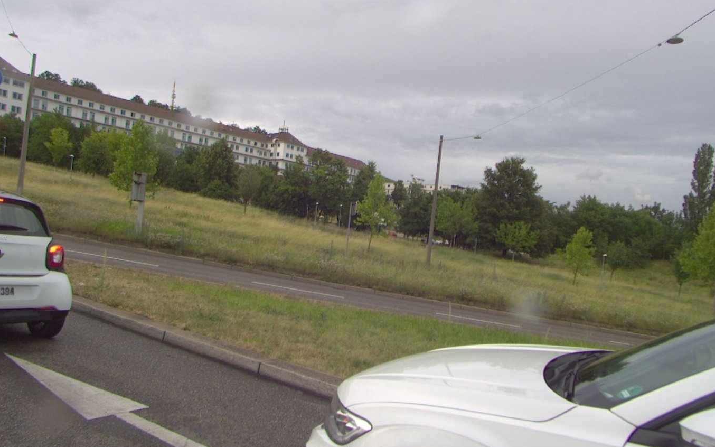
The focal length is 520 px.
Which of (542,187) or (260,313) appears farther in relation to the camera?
(542,187)

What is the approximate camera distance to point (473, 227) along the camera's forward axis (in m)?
67.0

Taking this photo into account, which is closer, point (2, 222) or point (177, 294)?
point (2, 222)

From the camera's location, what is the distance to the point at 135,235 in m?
20.8

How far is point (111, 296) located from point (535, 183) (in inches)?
2979

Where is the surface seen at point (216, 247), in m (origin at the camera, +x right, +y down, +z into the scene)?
(-5.74, 0.91, 21.14)

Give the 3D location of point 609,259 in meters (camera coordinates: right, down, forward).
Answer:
(34.26, 4.69, 70.87)

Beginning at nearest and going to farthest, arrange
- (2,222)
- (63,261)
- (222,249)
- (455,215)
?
(63,261)
(2,222)
(222,249)
(455,215)

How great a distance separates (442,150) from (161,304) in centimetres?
3698

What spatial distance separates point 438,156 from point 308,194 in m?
39.2

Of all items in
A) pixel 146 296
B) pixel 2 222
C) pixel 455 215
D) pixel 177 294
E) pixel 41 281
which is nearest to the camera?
pixel 41 281

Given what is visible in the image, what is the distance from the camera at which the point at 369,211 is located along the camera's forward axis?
153 feet

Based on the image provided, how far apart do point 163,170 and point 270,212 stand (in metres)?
21.8

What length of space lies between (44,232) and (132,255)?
556 inches

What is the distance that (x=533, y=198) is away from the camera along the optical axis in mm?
77044

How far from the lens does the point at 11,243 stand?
510cm

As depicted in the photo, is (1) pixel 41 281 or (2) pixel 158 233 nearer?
(1) pixel 41 281

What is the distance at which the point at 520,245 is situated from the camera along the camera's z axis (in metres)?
68.5

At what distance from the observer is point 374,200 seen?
1846 inches

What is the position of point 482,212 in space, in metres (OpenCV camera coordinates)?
(18.28, -1.58, 75.89)

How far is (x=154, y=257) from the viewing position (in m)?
19.7

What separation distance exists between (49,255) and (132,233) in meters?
16.8

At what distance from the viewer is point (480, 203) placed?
7590 cm
